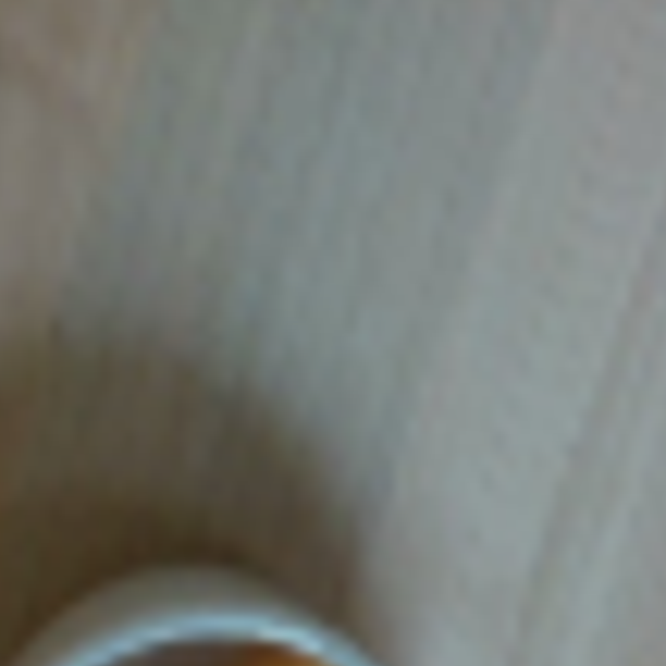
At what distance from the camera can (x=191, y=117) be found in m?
0.276

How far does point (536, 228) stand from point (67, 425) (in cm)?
9.3

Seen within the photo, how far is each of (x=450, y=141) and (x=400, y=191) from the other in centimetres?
1.1

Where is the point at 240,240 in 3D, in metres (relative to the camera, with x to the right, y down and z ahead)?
(-0.017, -0.013, 0.283)

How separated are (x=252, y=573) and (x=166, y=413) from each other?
3.1cm

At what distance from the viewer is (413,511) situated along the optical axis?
0.987ft

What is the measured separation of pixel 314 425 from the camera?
293 millimetres

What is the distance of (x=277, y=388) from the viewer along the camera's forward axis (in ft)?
0.952

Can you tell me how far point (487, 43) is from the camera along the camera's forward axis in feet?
0.930

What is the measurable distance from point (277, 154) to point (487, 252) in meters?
0.043

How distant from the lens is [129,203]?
0.278m

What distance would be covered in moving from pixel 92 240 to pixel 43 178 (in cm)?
1.2

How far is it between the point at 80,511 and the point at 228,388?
33 millimetres

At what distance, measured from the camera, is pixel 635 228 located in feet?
0.973

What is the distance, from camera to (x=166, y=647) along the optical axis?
29.0 centimetres

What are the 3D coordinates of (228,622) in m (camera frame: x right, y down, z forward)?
(-0.018, 0.037, 0.258)

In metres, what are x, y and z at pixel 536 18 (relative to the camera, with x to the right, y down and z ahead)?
(0.038, -0.043, 0.284)

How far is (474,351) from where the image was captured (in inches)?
11.65
